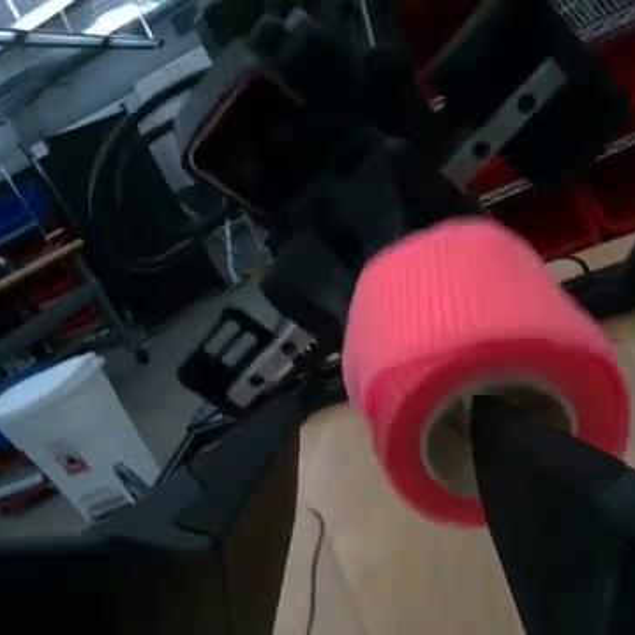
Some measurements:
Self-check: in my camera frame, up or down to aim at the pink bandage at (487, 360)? up
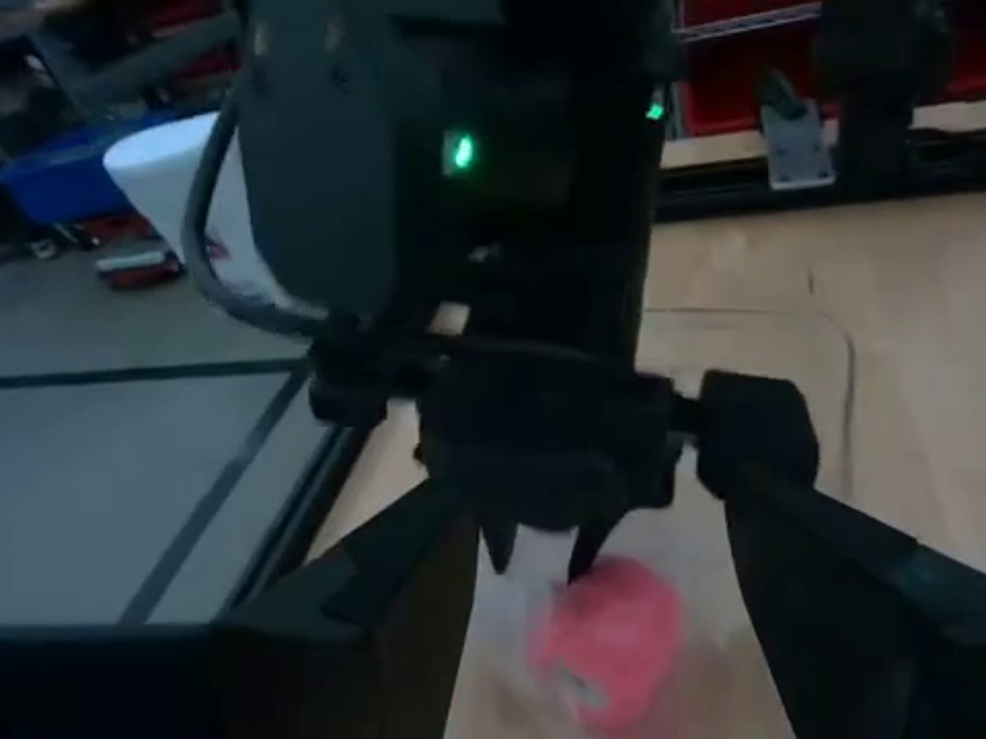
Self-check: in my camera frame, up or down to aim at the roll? down
